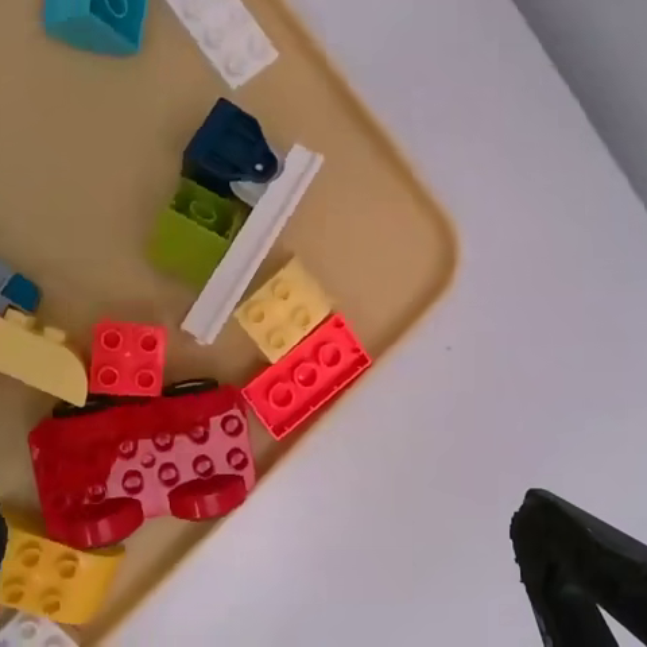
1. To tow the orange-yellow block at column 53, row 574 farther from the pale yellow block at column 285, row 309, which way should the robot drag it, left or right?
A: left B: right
A
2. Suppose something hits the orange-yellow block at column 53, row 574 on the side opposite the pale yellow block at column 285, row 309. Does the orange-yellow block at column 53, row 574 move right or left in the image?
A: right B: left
A
